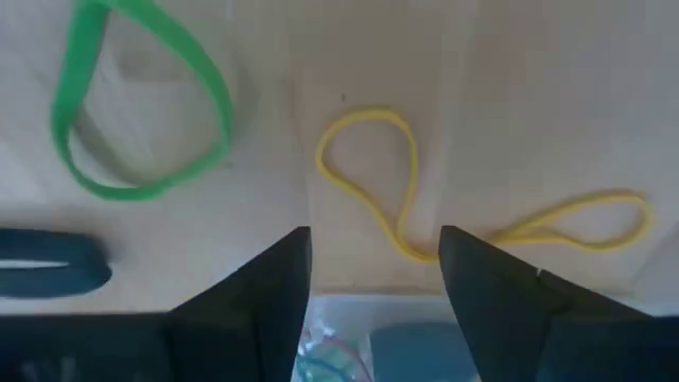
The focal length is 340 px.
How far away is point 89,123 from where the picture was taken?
0.104m

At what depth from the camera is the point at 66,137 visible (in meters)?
0.105

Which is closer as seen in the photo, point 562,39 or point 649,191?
point 562,39

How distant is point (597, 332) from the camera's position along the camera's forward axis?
0.048 metres

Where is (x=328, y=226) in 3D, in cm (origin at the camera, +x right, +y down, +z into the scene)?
(-0.4, 1.4, 13.2)

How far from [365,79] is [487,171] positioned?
5.2cm

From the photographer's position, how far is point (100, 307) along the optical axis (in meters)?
0.172

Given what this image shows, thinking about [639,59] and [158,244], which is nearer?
[639,59]

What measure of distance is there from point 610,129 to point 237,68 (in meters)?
0.111

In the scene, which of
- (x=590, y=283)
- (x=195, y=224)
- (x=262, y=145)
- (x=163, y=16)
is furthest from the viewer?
(x=590, y=283)

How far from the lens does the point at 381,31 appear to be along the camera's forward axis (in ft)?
0.284

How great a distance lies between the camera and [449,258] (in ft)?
0.321

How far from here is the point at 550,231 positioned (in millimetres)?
133

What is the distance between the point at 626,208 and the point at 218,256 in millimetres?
158

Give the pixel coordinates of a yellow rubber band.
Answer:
(401, 242)

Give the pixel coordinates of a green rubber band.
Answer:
(139,101)

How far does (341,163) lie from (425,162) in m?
0.028

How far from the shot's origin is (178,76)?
0.095m

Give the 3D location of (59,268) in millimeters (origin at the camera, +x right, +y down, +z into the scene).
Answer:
(-109, 31, 134)
